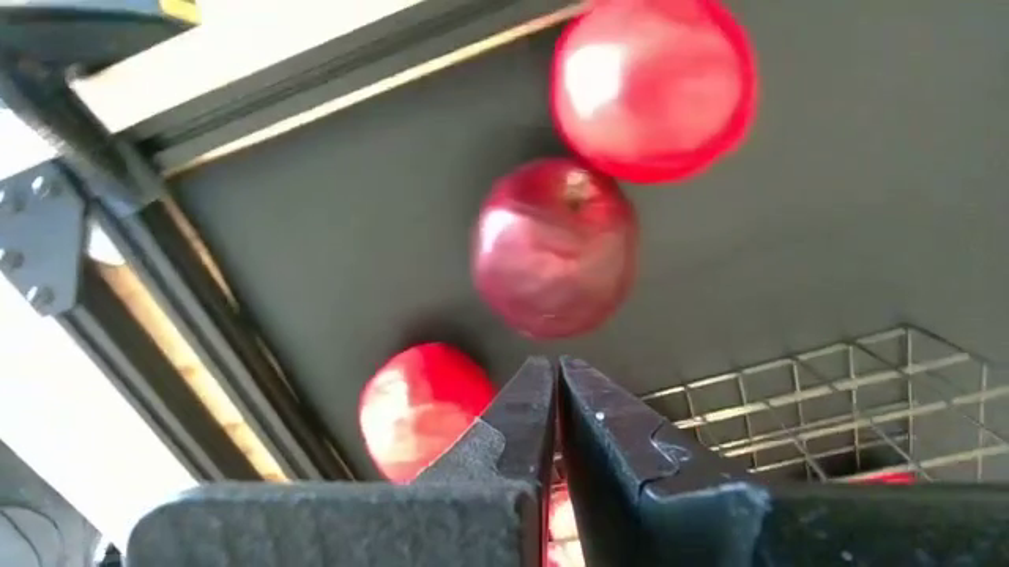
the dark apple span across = 2.4 in
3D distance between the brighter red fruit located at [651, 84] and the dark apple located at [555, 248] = 2.4 in
